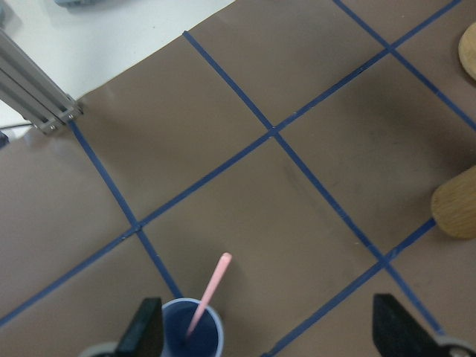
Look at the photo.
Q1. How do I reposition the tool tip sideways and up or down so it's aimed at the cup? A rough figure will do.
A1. Left by 2 inches; down by 7 inches.

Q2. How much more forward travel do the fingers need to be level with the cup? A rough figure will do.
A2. 10 inches.

